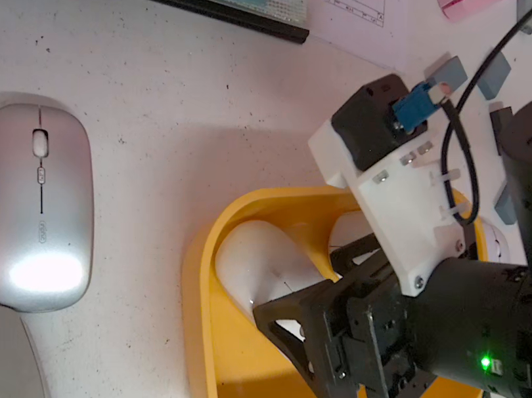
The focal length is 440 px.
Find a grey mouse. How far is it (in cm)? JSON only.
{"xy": [38, 162], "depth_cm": 24.3}
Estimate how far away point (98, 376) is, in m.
0.274
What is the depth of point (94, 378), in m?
0.273
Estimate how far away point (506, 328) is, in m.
0.190
